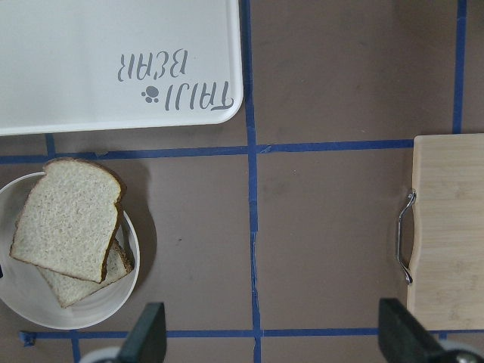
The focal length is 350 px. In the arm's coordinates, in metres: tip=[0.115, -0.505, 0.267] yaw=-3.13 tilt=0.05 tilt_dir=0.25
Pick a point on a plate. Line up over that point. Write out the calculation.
Plate: pixel (29, 302)
Going straight down, the gripper lands at: (265, 205)
Offset right in the picture ≈ -0.305 m
Offset up in the picture ≈ -0.124 m
Picture right, in the arm's axes = (cos(yaw), sin(yaw)) = (cos(-3.13), sin(-3.13)) = (-1.000, -0.012)
Picture up, in the arm's axes = (-sin(yaw), cos(yaw)) = (0.012, -1.000)
Move = offset right * picture right + offset up * picture up = -0.305 * (-1.000, -0.012) + (-0.124) * (0.012, -1.000) = (0.304, 0.128) m
Goal = tip + move = (0.115, -0.505) + (0.304, 0.128) = (0.419, -0.377) m
Length of the move = sqrt(0.304^2 + 0.128^2) = 0.330 m
Lined up before moving (within 0.02 m)? 0.330 >= 0.02, so no
